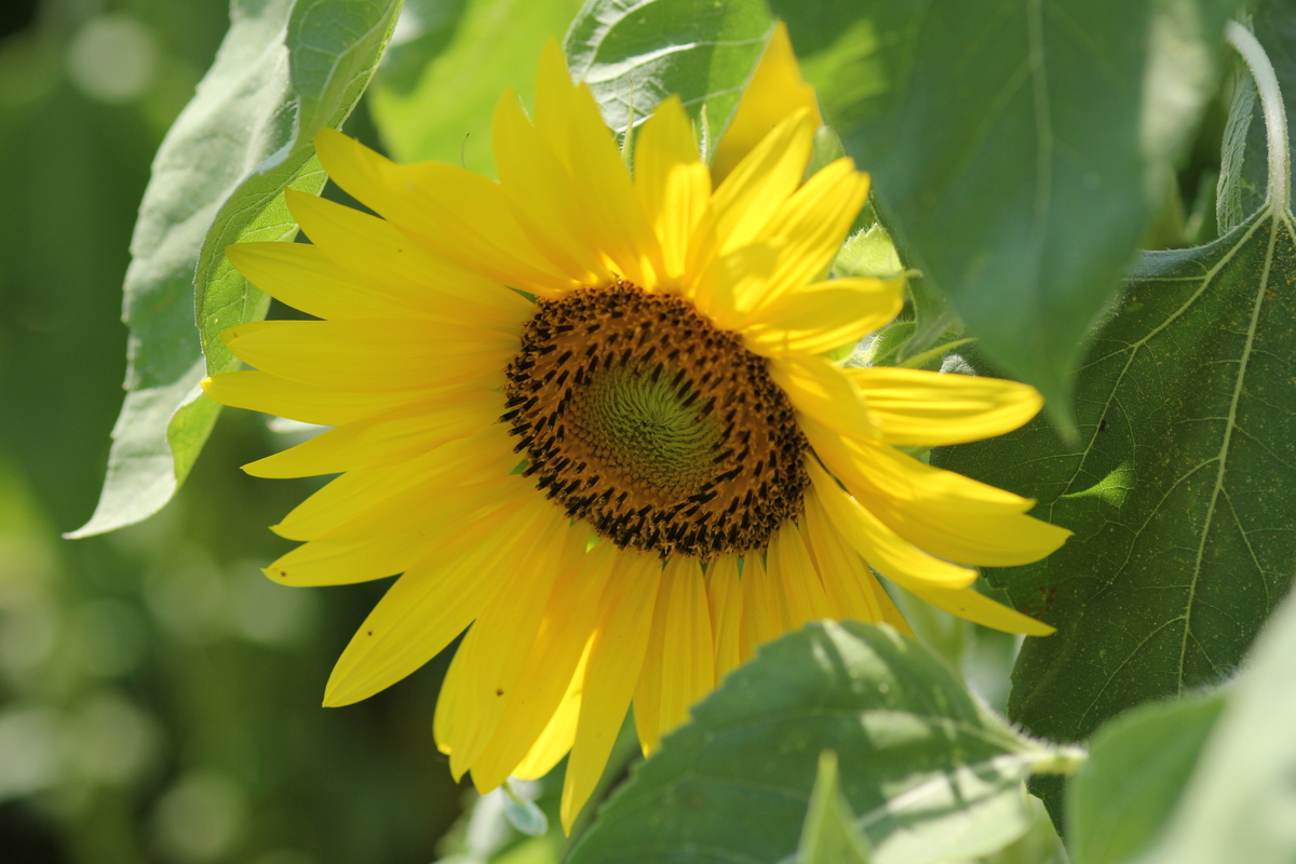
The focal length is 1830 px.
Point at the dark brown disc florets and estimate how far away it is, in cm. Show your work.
Position in the image: (655, 423)
Endpoints: (523, 331), (786, 517)
Apparent size = √((786 − 523)² + (517 − 331)²) = 322 px
Actual size ≈ 7.1 cm
Depth = focal length × actual size / apparent size = 1830 × 7.1 / 322 = 40.4 cm
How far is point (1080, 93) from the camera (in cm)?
25.6
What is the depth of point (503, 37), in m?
0.375
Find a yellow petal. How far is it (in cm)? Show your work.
Position in the image: (374, 352)
Endpoints: (226, 342), (508, 358)
Apparent size = √((508 − 226)² + (358 − 342)²) = 282 px
Actual size ≈ 5.5 cm
Depth = focal length × actual size / apparent size = 1830 × 5.5 / 282 = 35.7 cm
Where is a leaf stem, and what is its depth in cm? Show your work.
Position in the image: (1270, 111)
Endpoints: (1236, 21), (1290, 210)
Apparent size = √((1290 − 1236)² + (210 − 21)²) = 197 px
Actual size ≈ 3.5 cm
Depth = focal length × actual size / apparent size = 1830 × 3.5 / 197 = 32.5 cm
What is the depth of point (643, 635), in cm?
37.5
